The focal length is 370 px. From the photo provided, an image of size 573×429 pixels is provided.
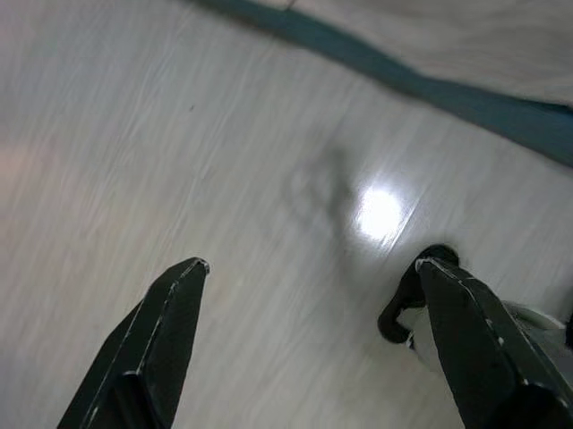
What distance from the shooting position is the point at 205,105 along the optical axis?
66.2cm

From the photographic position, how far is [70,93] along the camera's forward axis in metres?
0.722

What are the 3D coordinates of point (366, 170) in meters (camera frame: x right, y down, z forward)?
(0.132, -0.074, 0.623)

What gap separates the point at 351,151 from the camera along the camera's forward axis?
2.053 feet

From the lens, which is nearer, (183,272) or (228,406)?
(183,272)

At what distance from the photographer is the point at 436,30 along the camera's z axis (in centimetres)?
29.0

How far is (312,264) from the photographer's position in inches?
25.65

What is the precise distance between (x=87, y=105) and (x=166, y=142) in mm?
191

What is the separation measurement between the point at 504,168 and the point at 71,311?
864 millimetres

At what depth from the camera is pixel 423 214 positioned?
60.9cm

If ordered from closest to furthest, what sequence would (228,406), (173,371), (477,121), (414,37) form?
(173,371), (414,37), (477,121), (228,406)

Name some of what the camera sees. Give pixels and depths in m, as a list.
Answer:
- pale wood floor (180,152): 0.677 m

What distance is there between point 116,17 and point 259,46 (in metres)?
0.295

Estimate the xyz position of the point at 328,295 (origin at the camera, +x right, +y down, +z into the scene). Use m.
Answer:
(0.069, 0.148, 0.651)

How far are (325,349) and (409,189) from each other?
324mm

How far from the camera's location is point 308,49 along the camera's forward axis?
0.620 m

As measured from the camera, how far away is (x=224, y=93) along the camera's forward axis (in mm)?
653
